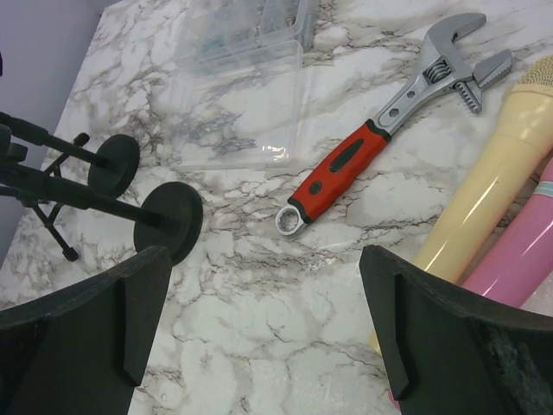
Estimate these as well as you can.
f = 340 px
Q: how much further forward from the jaw tips to the wrench @ (442, 73)
A: 19.0 cm
Q: What is the depth gap between the gripper fingertips and the glossy yellow microphone @ (521, 140), along the approach direction only?
A: 9.2 cm
Q: Report the distance the pink microphone @ (517, 264) lies ahead of the fingertips along the gripper's heading.
A: 2.5 cm
